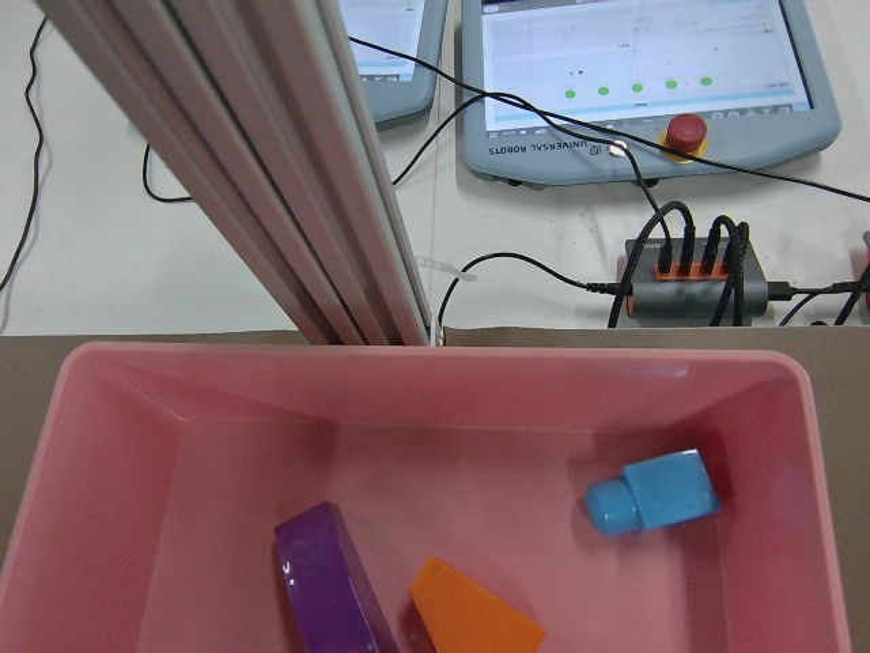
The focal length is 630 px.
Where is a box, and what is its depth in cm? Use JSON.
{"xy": [203, 396], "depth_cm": 34.1}
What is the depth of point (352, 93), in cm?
18.6
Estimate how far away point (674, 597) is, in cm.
31.1
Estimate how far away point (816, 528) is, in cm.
23.0
